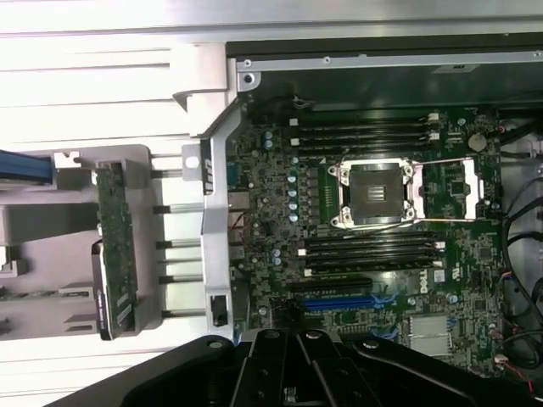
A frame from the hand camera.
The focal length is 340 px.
Of the spot at (x=505, y=67) and the spot at (x=128, y=168), which has the smaller depth?
Options: the spot at (x=505, y=67) | the spot at (x=128, y=168)
the spot at (x=505, y=67)
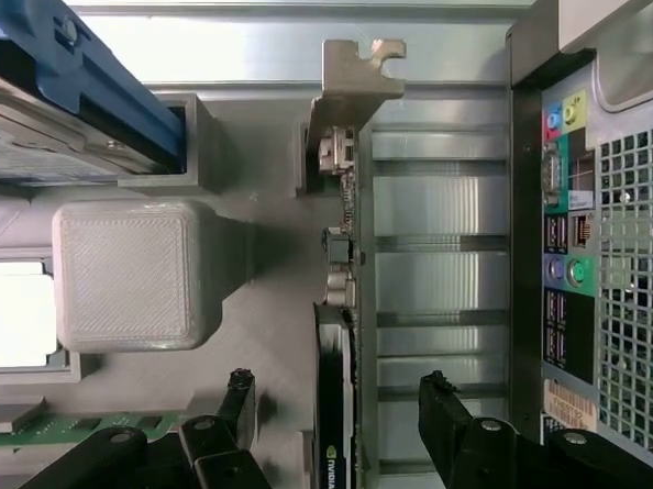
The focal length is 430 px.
Of the spot at (x=489, y=428) and the spot at (x=164, y=8), which has the smaller depth?
Options: the spot at (x=489, y=428) | the spot at (x=164, y=8)
the spot at (x=489, y=428)
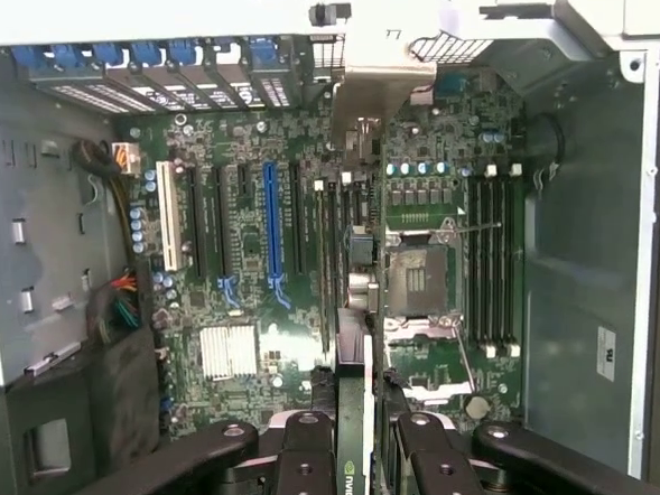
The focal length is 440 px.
Of the spot at (x=194, y=262) and the spot at (x=87, y=310), which has the smaller depth?
Options: the spot at (x=194, y=262) | the spot at (x=87, y=310)
the spot at (x=87, y=310)
